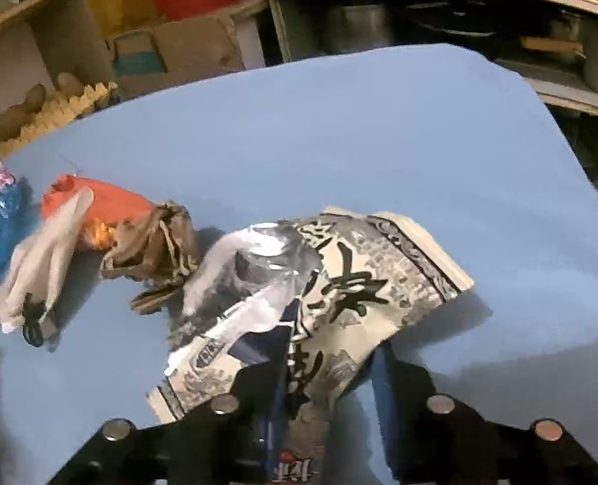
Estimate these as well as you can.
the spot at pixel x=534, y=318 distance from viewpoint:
12.1 cm.
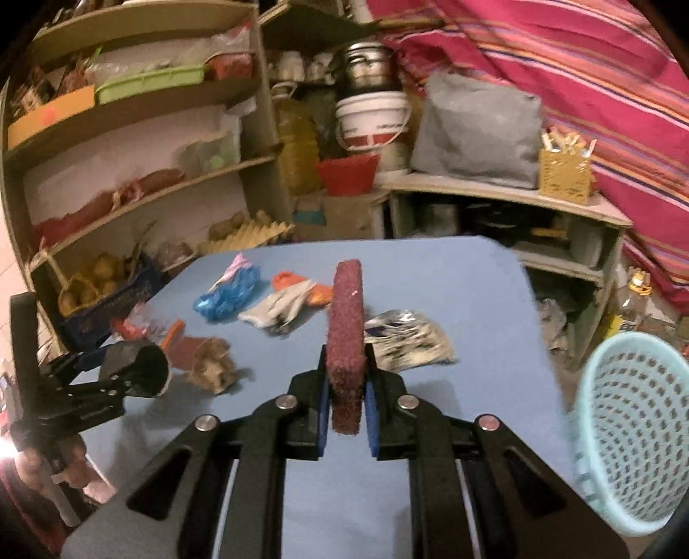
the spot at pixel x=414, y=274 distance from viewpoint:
40.8 cm.
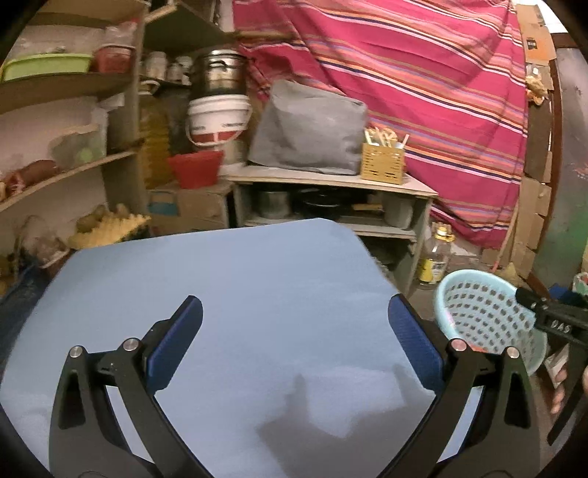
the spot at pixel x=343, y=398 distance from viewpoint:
18.3 cm.
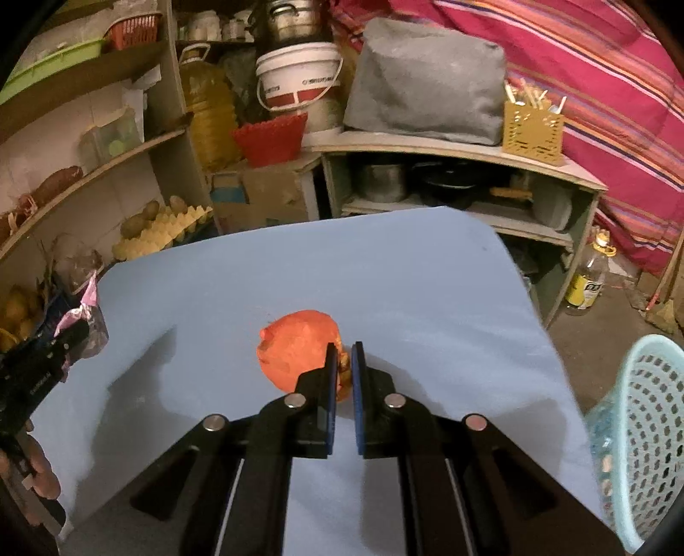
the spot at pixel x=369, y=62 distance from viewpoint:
56.1 cm.
